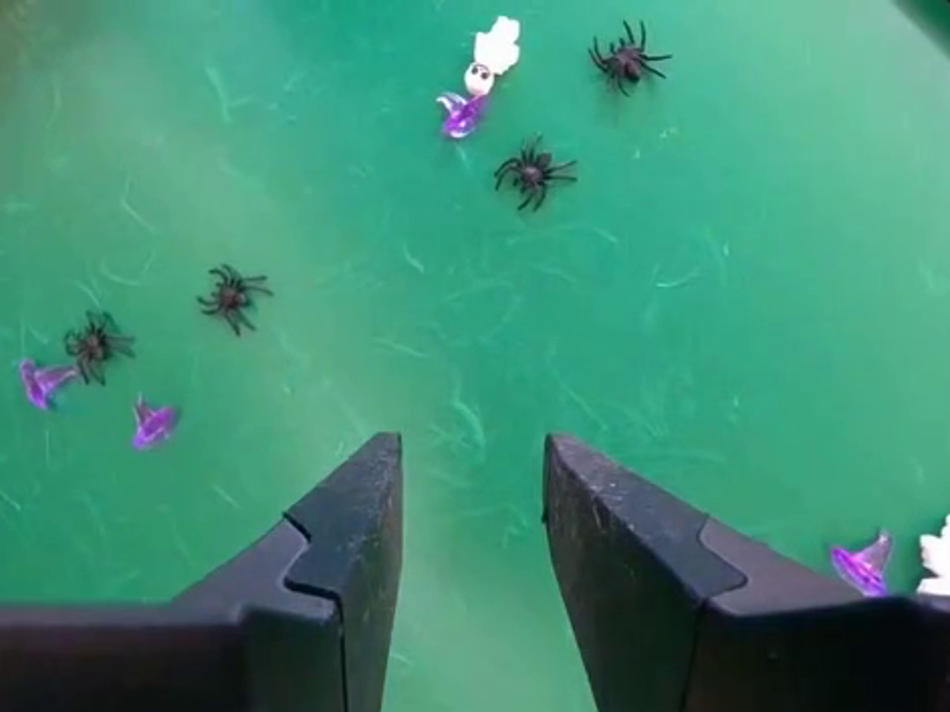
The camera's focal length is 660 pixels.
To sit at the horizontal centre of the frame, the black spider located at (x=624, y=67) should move left.
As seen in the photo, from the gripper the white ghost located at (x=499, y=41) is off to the right.
